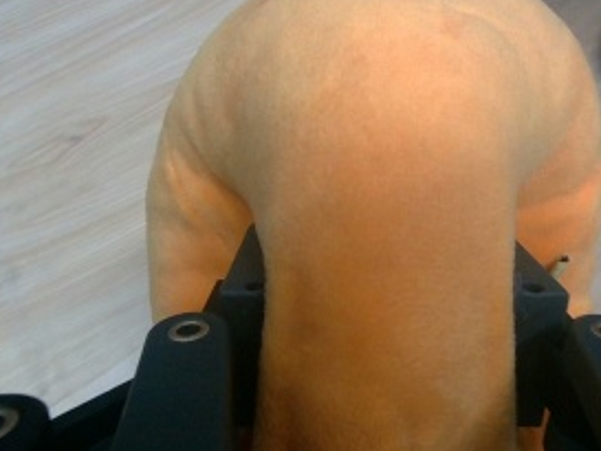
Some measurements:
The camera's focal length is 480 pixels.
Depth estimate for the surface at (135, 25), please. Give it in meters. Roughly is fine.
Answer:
0.35 m
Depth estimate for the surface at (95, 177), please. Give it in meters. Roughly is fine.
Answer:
0.28 m
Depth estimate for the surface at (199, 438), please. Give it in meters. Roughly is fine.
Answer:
0.05 m
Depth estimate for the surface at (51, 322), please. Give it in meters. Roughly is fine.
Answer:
0.23 m
